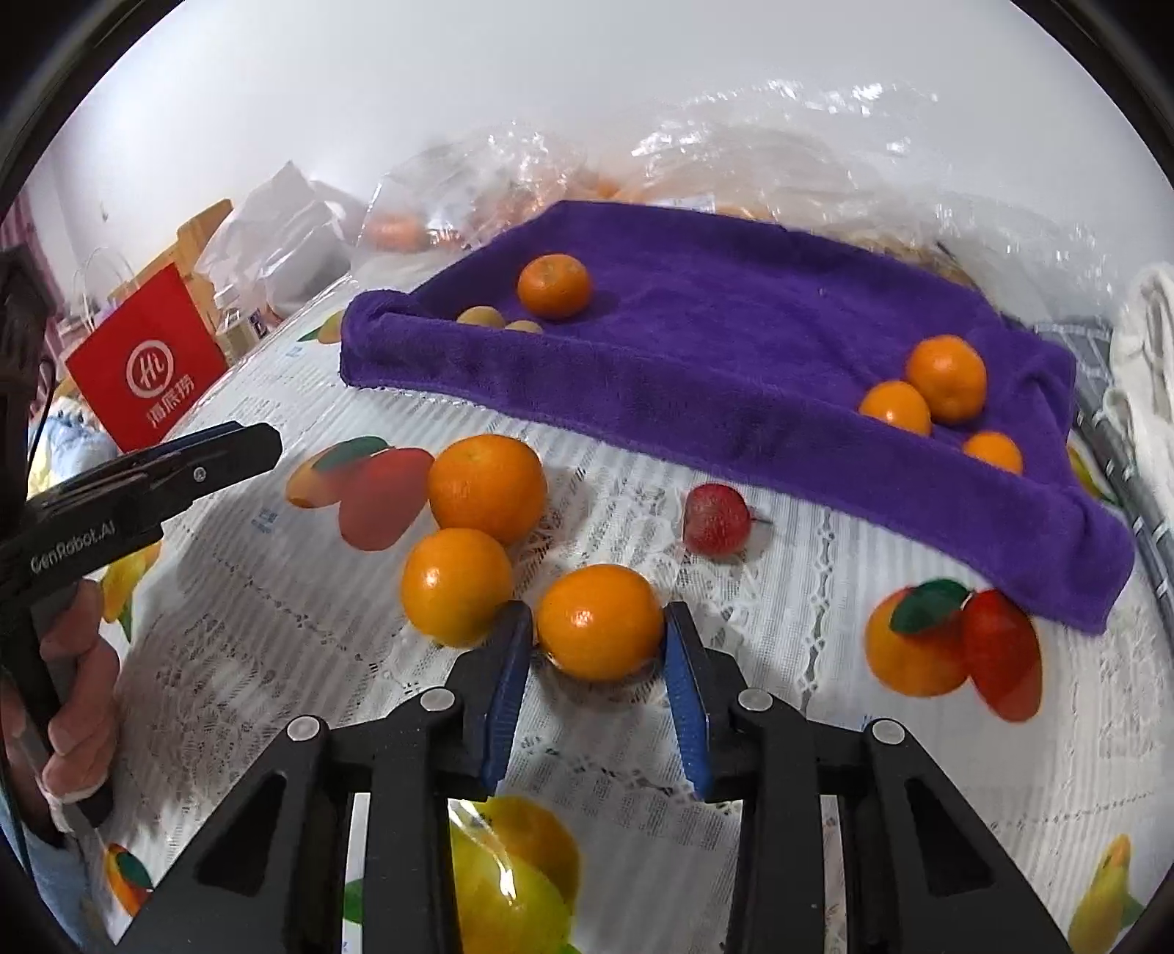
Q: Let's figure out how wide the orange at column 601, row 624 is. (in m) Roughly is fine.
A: 0.03
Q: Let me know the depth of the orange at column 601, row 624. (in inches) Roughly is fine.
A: 4
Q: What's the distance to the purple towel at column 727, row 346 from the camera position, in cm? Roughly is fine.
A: 21
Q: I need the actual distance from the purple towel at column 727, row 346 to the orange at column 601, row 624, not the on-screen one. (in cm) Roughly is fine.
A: 17
